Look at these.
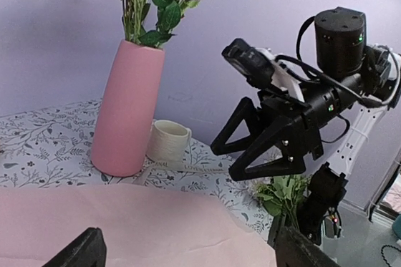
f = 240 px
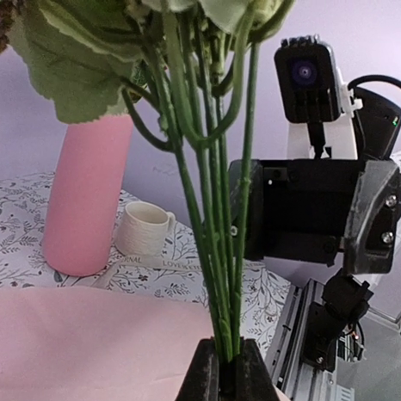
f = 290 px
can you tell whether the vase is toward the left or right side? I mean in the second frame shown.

Left

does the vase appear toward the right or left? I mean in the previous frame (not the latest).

Left

